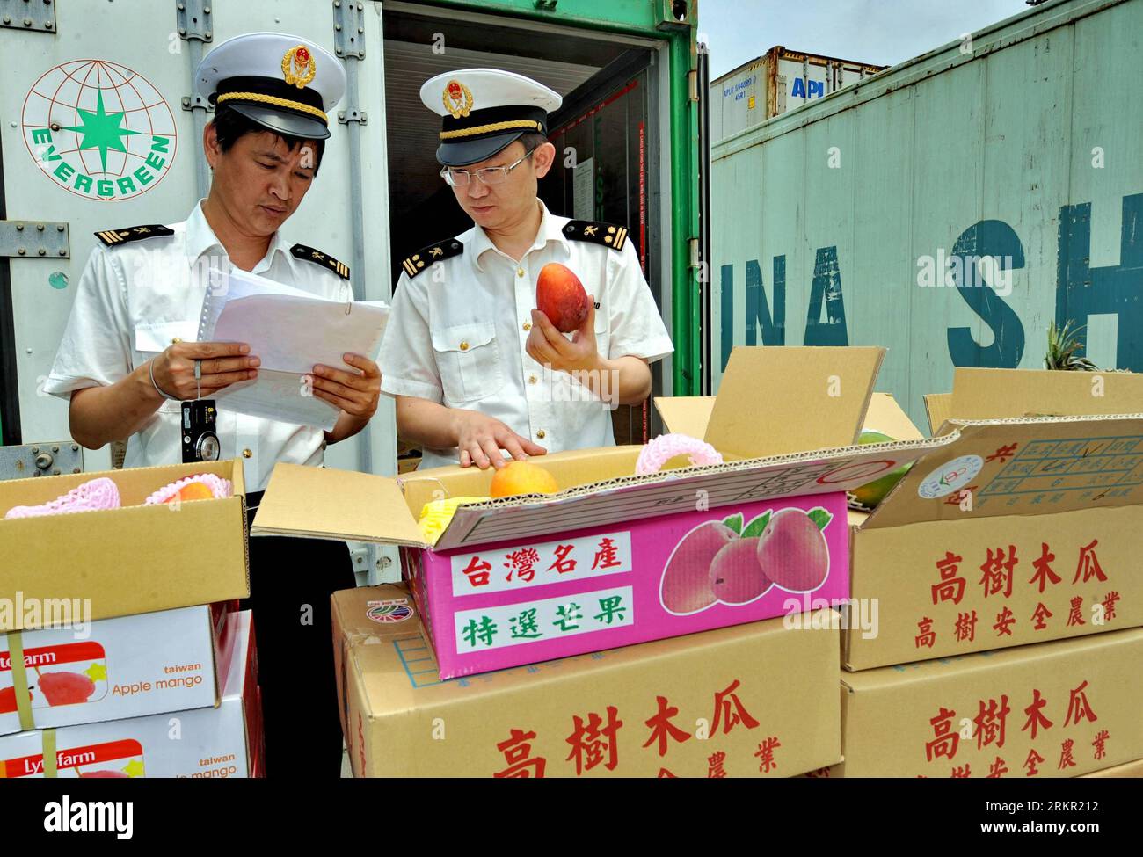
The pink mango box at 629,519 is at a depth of 1.04m.
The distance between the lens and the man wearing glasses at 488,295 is 1.95m.
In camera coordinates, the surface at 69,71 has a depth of 1.86m.
